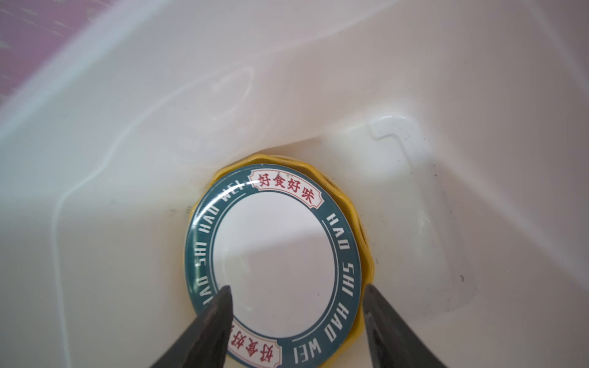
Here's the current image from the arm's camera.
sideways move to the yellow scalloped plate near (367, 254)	Right: 61 mm
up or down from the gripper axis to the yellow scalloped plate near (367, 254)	Down
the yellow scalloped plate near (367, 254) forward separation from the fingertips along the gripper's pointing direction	67 mm
